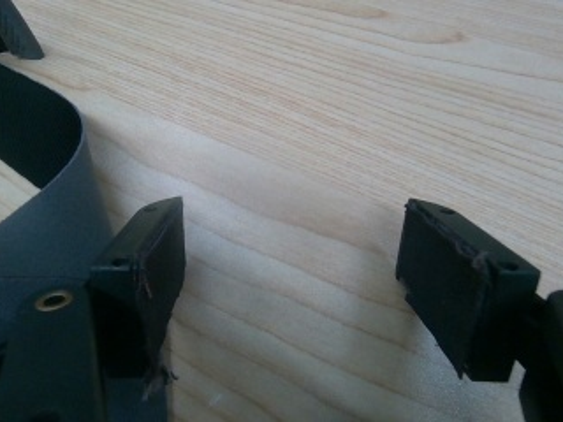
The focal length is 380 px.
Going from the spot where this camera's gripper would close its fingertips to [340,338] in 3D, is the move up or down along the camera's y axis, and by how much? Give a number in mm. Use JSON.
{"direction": "down", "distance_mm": 27}

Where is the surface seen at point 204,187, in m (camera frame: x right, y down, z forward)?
(-0.025, -0.008, 0.122)

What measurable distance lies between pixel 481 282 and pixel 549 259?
0.067m

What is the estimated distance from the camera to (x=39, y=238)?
0.261 ft

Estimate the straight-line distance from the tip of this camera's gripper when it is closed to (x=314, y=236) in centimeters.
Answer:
0.9

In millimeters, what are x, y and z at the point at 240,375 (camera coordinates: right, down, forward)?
(-11, 41, 96)

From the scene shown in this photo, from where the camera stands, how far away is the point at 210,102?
0.139 meters

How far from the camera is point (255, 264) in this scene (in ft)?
0.362

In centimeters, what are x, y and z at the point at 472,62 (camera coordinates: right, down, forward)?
(7.5, -5.9, 15.6)

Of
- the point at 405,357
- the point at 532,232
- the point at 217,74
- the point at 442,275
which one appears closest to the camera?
the point at 442,275

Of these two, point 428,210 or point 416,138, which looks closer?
point 428,210

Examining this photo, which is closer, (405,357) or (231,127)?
(405,357)

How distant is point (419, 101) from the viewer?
14.5 centimetres

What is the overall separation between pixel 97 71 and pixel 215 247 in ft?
0.295

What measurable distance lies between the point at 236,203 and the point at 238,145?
0.023 m

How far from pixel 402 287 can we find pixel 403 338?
14 mm

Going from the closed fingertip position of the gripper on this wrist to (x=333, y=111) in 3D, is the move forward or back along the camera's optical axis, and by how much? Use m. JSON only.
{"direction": "forward", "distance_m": 0.027}

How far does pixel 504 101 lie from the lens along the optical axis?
147 mm

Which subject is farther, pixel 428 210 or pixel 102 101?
pixel 102 101

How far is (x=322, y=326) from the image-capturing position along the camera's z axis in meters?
0.103

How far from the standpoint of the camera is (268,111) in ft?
0.455

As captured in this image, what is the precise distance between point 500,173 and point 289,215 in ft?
0.237

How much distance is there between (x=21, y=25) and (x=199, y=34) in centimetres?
6.6

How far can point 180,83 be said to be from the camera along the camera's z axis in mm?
143

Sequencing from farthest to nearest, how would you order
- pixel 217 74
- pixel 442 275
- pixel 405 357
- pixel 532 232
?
pixel 217 74
pixel 532 232
pixel 405 357
pixel 442 275

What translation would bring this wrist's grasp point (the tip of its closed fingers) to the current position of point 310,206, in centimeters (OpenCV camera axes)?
(0.8, -0.8, 0.8)

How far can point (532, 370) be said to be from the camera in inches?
2.59
